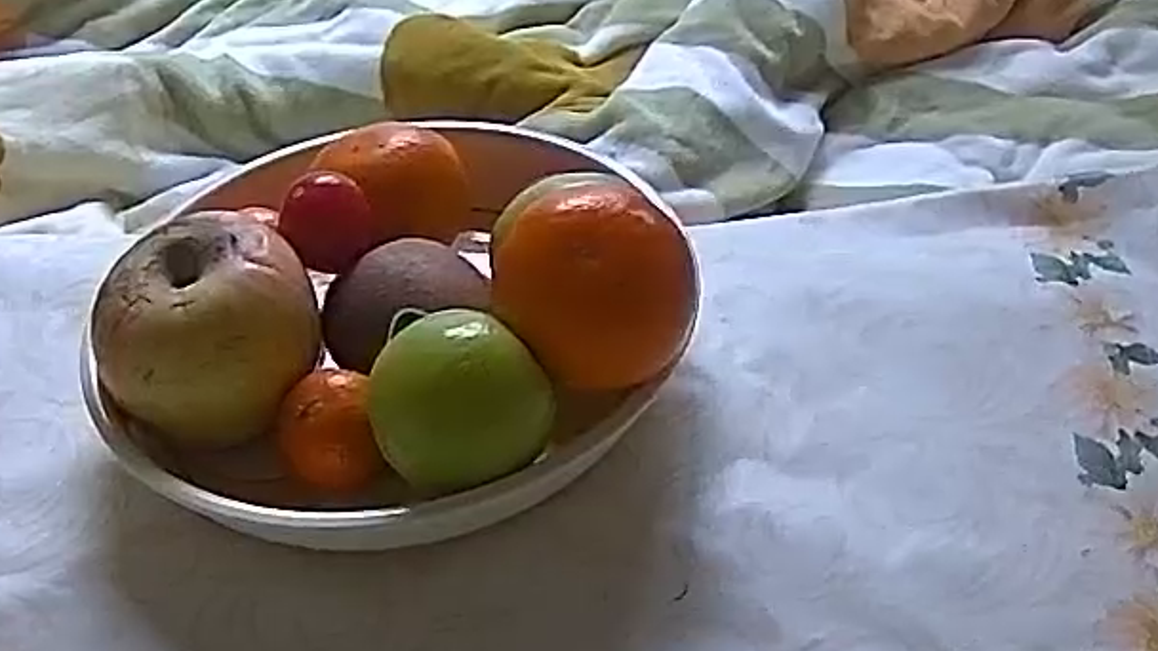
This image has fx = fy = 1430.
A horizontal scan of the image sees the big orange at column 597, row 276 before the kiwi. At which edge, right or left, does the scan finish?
left
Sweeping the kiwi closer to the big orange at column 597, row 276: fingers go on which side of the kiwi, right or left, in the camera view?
left
